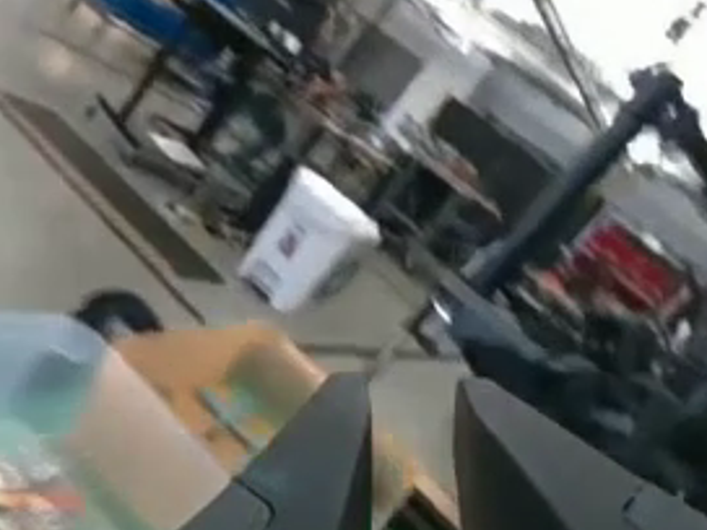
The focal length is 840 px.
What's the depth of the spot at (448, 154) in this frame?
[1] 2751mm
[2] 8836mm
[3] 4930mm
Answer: 3
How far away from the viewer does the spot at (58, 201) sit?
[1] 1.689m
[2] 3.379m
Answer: 2
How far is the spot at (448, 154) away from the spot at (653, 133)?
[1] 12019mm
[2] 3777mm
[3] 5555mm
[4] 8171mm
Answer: 2
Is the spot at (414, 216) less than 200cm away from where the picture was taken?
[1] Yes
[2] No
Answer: 2
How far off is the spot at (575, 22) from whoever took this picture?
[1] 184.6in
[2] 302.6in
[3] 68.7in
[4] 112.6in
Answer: 1
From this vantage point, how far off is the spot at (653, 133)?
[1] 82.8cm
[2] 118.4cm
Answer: 2
